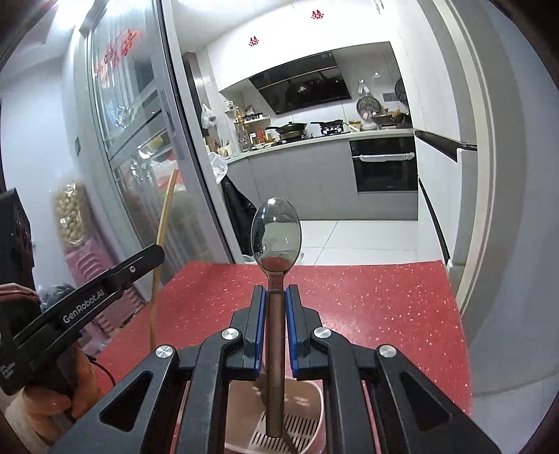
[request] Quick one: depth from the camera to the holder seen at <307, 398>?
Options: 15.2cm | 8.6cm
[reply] 15.2cm
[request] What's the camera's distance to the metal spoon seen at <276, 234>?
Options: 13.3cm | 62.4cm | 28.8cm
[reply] 13.3cm
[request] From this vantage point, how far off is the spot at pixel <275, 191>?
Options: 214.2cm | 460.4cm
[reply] 214.2cm
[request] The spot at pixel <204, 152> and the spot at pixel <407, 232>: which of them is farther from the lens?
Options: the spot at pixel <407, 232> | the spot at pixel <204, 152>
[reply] the spot at pixel <407, 232>
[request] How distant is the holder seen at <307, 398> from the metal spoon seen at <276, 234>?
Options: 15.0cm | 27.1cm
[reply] 15.0cm
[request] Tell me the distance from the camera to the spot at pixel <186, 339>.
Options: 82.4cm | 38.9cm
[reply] 38.9cm
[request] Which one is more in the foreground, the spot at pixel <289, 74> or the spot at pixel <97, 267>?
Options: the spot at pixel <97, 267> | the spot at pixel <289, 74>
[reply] the spot at pixel <97, 267>
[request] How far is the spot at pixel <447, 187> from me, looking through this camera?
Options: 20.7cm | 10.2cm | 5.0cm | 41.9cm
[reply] 41.9cm
